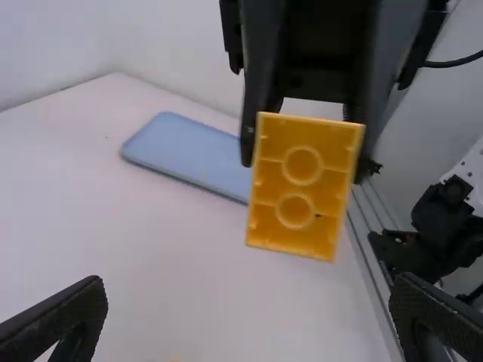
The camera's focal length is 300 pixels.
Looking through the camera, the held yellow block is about four inches away.
